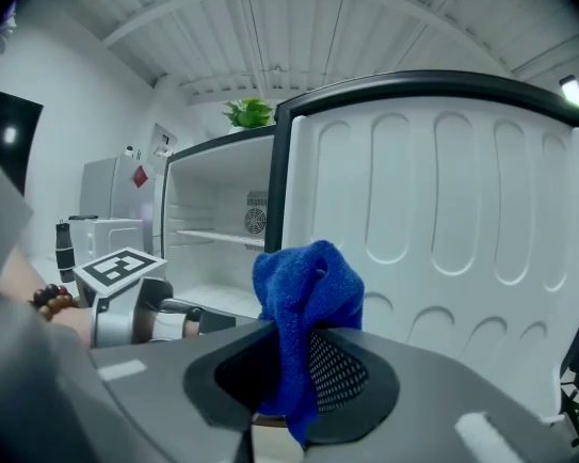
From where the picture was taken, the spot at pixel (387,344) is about 5.9 centimetres away.
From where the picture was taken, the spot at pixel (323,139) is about 17.0 centimetres away.
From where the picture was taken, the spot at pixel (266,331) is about 8.1 centimetres away.
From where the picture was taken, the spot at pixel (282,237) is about 19.2 centimetres away.
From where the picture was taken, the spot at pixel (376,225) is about 13.8 centimetres away.
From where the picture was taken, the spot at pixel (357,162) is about 14.8 centimetres away.
